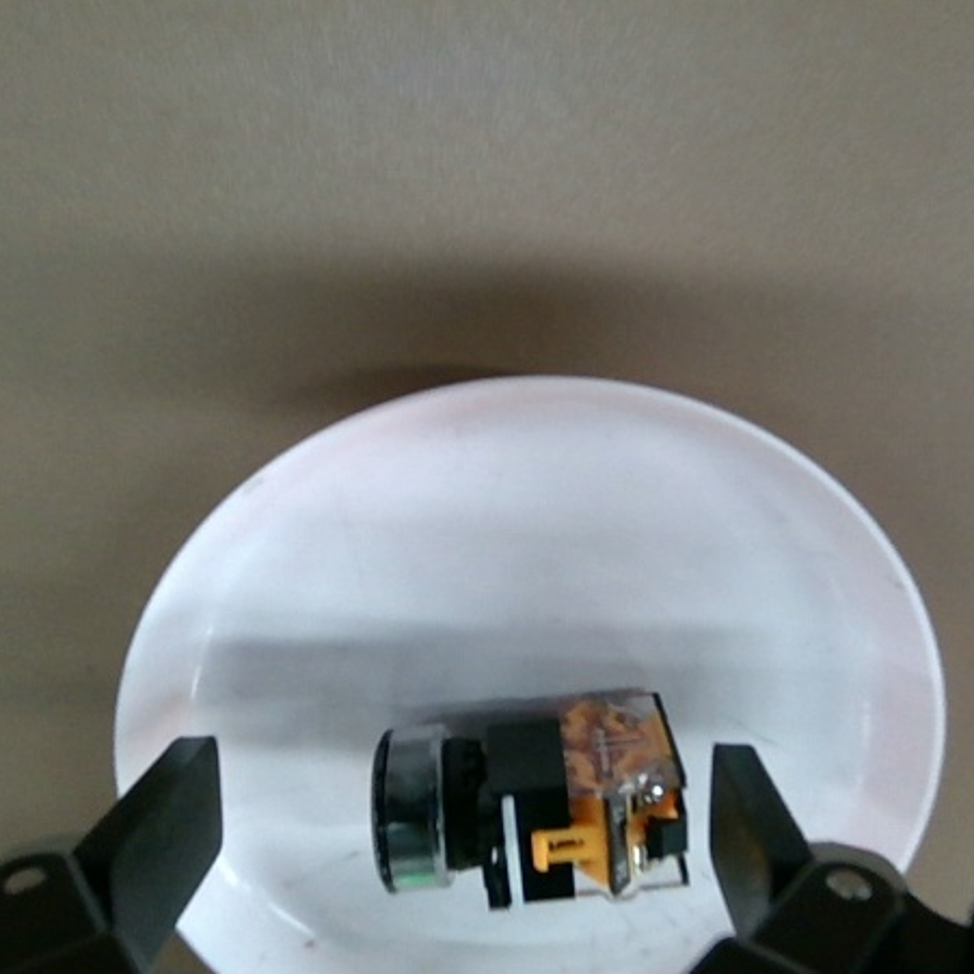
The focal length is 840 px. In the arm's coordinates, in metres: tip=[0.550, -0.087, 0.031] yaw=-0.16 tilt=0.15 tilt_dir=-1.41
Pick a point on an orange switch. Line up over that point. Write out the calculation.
Orange switch: pixel (534, 815)
Where the gripper would land: (473, 671)
Offset right in the picture ~ 0.012 m
Offset up in the picture ~ -0.015 m
Picture right, in the arm's axes = (cos(yaw), sin(yaw)) = (cos(-0.16), sin(-0.16)) = (0.987, -0.159)
Picture up, in the arm's axes = (-sin(yaw), cos(yaw)) = (0.159, 0.987)
Move = offset right * picture right + offset up * picture up = 0.012 * (0.987, -0.159) + (-0.015) * (0.159, 0.987) = (0.009, -0.017) m
New position = tip + move = (0.550, -0.087) + (0.009, -0.017) = (0.559, -0.104) m
Distance to move = sqrt(0.009**2 + (-0.017)**2) = 0.019 m
Lined up to begin with (within 0.02 m)? 0.019 < 0.02, so yes
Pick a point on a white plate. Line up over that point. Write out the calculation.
White plate: pixel (545, 499)
Where the gripper would land: (473, 671)
Offset right in the picture ~ 0.017 m
Offset up in the picture ~ 0.043 m
Picture right, in the arm's axes = (cos(yaw), sin(yaw)) = (cos(-0.16), sin(-0.16)) = (0.987, -0.159)
Picture up, in the arm's axes = (-sin(yaw), cos(yaw)) = (0.159, 0.987)
Move = offset right * picture right + offset up * picture up = 0.017 * (0.987, -0.159) + 0.043 * (0.159, 0.987) = (0.024, 0.040) m
New position = tip + move = (0.550, -0.087) + (0.024, 0.040) = (0.574, -0.047) m
Distance to move = sqrt(0.024**2 + 0.040**2) = 0.047 m
Lined up to begin with (within 0.02 m)? 0.047 >= 0.02, so no
